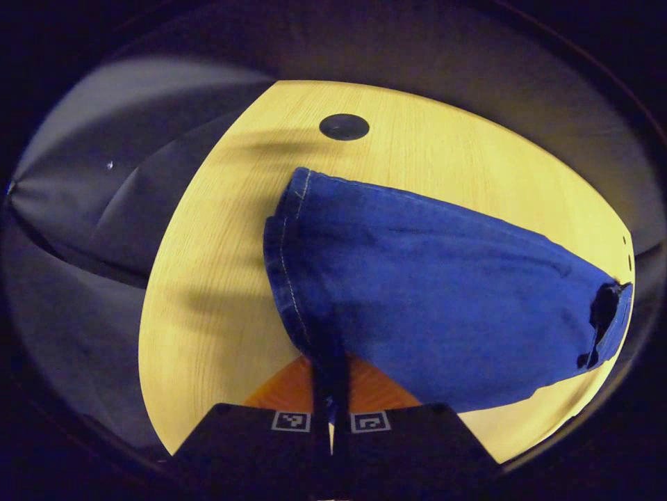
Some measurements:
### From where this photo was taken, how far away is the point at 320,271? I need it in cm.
Its depth is about 16.9 centimeters.

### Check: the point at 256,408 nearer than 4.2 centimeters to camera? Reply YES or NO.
NO

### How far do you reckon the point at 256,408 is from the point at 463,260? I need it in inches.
Roughly 7.3 inches in a straight line.

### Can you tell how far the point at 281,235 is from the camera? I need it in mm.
Approximately 180 millimeters.

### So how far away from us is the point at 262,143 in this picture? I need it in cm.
The point at 262,143 sits about 21.9 centimeters away.

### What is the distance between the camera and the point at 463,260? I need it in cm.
16.6 centimeters, roughly.

